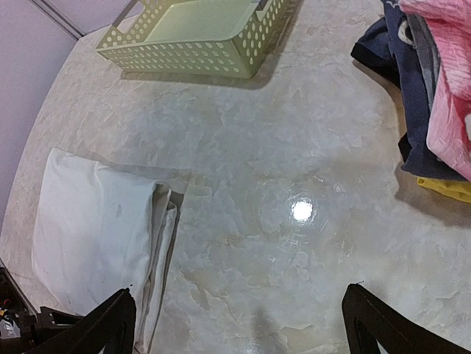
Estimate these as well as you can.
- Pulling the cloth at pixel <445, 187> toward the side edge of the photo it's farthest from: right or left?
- left
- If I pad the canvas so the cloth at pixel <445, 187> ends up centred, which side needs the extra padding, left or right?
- right
